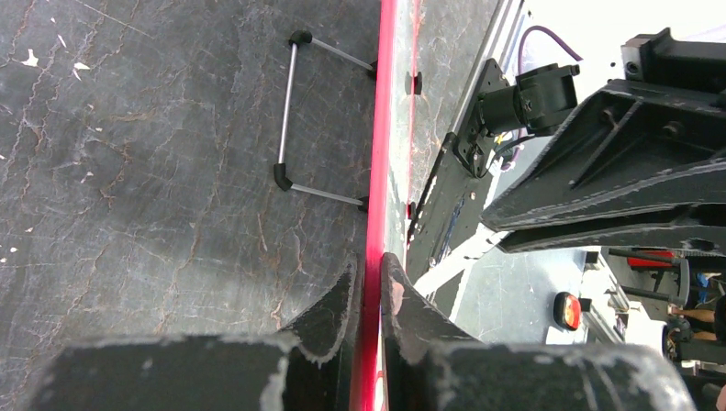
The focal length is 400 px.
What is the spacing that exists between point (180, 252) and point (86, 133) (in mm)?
102

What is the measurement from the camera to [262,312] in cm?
34.3

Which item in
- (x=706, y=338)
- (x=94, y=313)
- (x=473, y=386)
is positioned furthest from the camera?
(x=706, y=338)

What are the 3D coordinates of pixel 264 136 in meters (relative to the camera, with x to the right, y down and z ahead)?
(-0.087, -0.062, 0.358)

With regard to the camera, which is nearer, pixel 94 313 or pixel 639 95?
pixel 639 95

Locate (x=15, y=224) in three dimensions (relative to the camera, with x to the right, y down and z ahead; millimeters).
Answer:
(-209, 11, 244)

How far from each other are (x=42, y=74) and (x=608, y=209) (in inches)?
12.95

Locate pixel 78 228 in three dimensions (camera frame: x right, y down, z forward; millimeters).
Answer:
(-186, 15, 264)

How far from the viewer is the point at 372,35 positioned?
0.459 meters

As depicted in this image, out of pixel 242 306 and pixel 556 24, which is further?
pixel 556 24

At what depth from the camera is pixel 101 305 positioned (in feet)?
0.879

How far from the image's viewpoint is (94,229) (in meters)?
0.269

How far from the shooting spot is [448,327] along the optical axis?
0.082 meters

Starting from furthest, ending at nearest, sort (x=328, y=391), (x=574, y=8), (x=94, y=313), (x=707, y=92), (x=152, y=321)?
(x=574, y=8)
(x=152, y=321)
(x=94, y=313)
(x=707, y=92)
(x=328, y=391)

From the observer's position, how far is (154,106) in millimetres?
300

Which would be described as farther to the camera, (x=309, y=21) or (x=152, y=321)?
(x=309, y=21)

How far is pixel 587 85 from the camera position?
47.2cm

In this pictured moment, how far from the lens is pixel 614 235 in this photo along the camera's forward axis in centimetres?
15.8

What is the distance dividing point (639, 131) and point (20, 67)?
1.127 feet

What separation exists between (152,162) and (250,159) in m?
0.077

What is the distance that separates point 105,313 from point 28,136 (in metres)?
0.121

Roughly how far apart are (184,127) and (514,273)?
1.732ft

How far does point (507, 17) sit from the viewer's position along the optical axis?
685 mm
